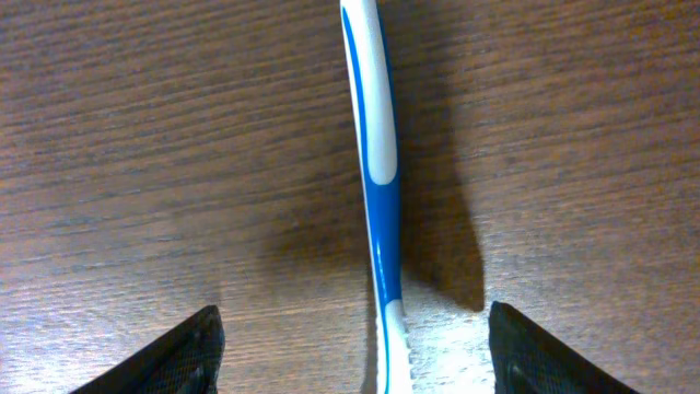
Operator: End effector frame, image vertical: up or down toward the toothbrush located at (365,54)?
Robot: In the picture, up.
Operator: Still short of the toothbrush after the jaws advance 0.04 m straight ahead? Return a boolean.
Robot: False
